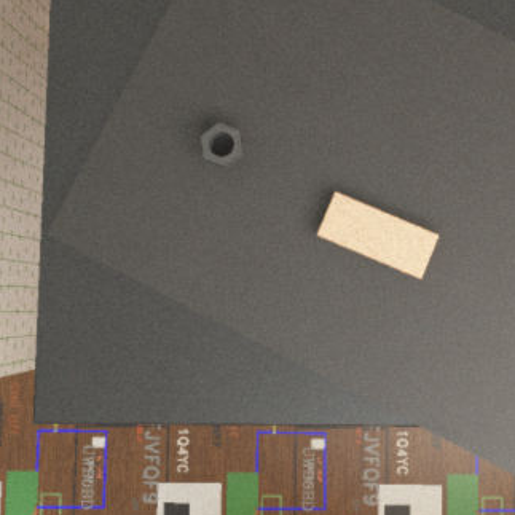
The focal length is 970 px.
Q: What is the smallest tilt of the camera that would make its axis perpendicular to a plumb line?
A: 85 deg
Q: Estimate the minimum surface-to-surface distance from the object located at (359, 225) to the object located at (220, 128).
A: 8.3 cm
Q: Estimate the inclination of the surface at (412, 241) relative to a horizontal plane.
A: 0 deg
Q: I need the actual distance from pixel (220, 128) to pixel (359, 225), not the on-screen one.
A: 14.0 cm
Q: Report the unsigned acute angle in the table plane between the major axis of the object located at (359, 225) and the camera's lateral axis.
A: 23 deg
